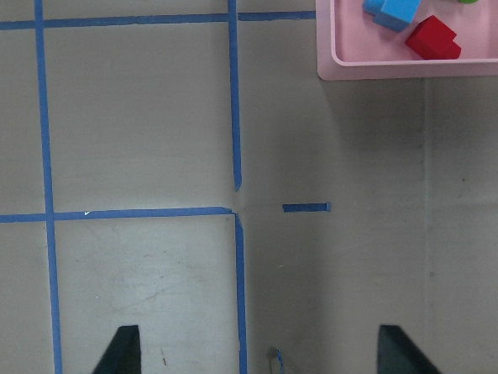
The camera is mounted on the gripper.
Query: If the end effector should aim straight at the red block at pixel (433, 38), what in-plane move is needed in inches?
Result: 8.7 in to the right, 7.9 in up
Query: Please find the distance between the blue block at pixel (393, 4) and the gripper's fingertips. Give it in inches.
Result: 17.0 in
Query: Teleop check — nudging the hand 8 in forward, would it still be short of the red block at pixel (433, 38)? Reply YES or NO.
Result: YES
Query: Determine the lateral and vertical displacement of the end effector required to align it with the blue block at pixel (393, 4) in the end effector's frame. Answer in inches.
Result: 6.7 in to the right, 9.4 in up
